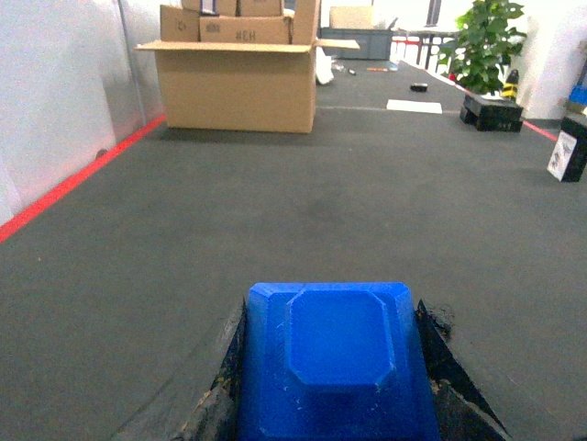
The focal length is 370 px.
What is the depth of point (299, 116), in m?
1.120
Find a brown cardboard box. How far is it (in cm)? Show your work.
Location: (180, 23)
Opposite edges: (160, 22), (198, 22)
Apparent size = 198 - 160 = 38 px
Real size ≈ 11.1 cm
Distance from the camera = focal length × real size / apparent size = 370 × 11.1 / 38 = 108.1 cm
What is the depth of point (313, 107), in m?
1.202
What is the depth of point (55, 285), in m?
0.525
